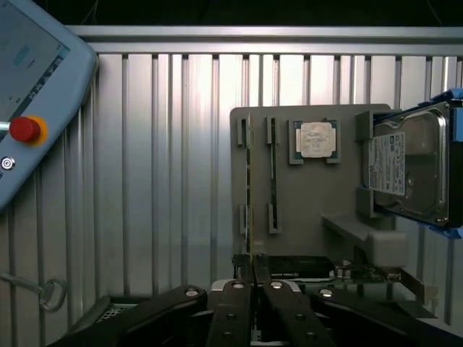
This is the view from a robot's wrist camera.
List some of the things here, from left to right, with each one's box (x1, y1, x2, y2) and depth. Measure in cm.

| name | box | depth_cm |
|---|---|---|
| CPU processor | [293, 119, 339, 160] | 35.2 |
| silver hard drive | [363, 102, 450, 226] | 26.6 |

